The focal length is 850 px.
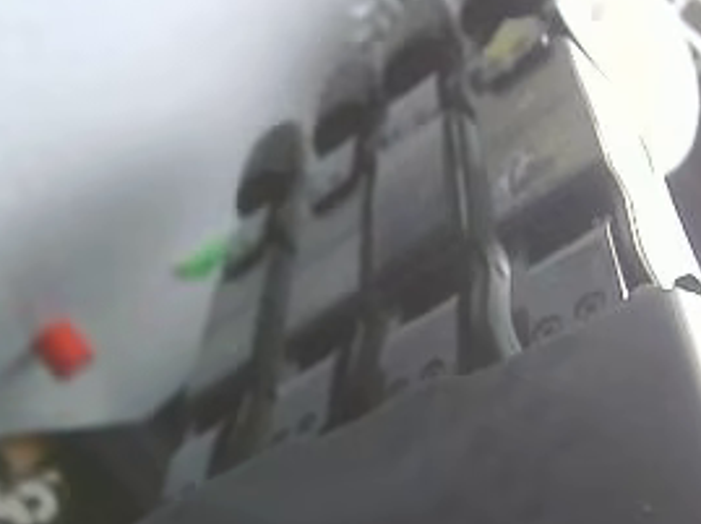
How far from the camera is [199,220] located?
605 mm

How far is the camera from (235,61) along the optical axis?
0.446 metres

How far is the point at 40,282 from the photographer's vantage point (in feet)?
1.617

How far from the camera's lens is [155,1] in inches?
13.87

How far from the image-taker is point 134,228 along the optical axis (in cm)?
52.6

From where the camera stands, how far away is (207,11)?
38.9 centimetres

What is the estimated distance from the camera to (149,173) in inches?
18.82

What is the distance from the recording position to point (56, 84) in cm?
34.5
